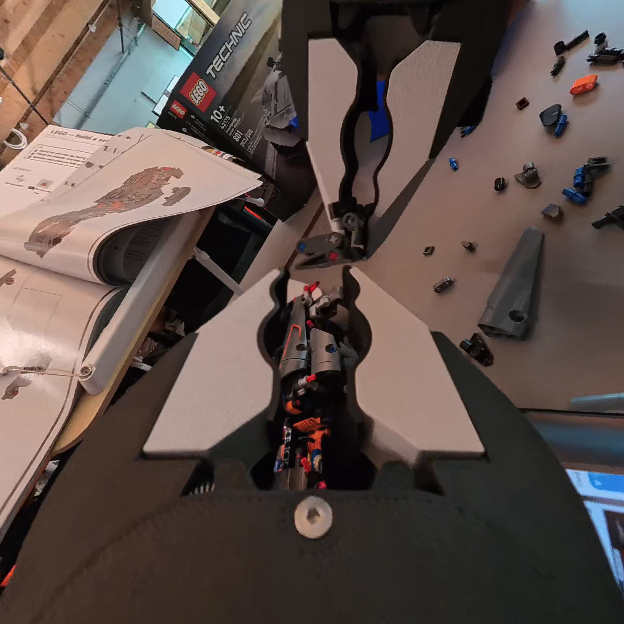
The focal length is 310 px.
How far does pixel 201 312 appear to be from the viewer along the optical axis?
125.6 cm

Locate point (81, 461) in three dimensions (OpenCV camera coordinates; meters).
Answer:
(-0.045, 0.029, 0.062)

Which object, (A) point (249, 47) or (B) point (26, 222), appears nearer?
(B) point (26, 222)

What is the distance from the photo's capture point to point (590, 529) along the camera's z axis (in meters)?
0.052

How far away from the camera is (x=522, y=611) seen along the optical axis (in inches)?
1.61

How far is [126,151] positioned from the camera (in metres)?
0.415

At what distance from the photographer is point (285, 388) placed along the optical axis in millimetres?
262

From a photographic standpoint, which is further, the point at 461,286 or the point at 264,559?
the point at 461,286

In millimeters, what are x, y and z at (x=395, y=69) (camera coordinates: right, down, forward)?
(35, -101, 125)

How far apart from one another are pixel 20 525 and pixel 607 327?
223.2 centimetres

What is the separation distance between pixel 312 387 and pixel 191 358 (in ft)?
0.589

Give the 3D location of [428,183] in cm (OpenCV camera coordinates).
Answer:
(12.6, -13.9, 32.7)

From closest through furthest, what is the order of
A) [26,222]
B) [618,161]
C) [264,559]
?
1. [264,559]
2. [618,161]
3. [26,222]

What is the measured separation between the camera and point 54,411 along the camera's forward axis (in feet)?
0.893

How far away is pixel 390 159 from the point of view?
143 millimetres

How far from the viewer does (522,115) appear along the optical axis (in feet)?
0.890

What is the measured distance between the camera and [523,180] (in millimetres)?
235

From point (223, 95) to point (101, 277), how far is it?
1.182 ft

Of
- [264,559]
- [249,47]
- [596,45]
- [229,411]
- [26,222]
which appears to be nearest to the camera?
[264,559]

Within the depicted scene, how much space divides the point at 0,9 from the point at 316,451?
618.5 cm

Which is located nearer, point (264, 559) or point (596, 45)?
point (264, 559)

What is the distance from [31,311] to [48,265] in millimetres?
45

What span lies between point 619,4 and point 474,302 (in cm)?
28.6
